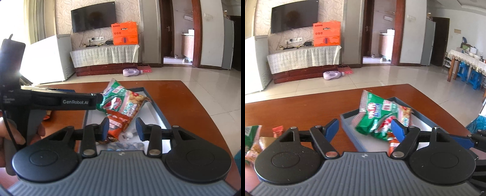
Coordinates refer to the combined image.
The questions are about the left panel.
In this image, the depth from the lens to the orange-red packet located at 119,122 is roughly 0.25 m.
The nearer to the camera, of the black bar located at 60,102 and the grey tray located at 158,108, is the black bar.
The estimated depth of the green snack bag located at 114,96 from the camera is 0.29 m.
